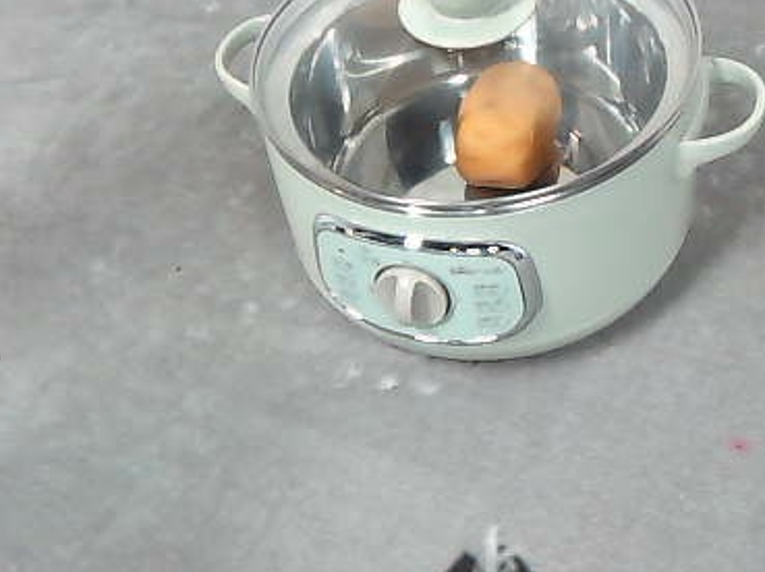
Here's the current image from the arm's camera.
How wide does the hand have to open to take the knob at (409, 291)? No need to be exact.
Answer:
About 4 centimetres.
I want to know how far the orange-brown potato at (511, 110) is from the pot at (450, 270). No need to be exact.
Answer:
I'd say 12 centimetres.
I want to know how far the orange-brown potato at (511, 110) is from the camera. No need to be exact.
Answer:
Roughly 52 centimetres.
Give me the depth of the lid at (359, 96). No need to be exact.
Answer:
About 57 centimetres.
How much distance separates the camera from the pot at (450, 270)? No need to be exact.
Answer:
Maybe 45 centimetres.
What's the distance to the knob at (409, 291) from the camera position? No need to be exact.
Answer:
Depth: 46 centimetres.
